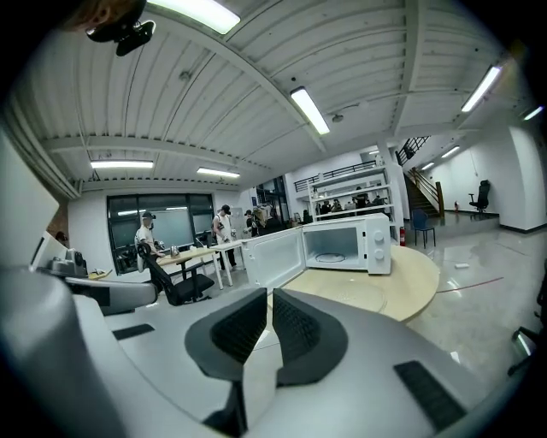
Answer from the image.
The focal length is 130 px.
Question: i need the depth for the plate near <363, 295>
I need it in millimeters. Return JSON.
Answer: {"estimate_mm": 371}

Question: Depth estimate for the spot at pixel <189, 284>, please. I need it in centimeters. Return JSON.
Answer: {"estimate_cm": 139.6}

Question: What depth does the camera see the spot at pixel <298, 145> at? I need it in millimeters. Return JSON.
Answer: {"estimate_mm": 3029}

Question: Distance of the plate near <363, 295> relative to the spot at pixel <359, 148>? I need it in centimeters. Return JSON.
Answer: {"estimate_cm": 379.0}

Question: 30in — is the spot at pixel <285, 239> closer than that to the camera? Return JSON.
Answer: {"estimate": true}

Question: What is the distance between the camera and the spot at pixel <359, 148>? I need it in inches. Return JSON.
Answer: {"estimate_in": 106.2}

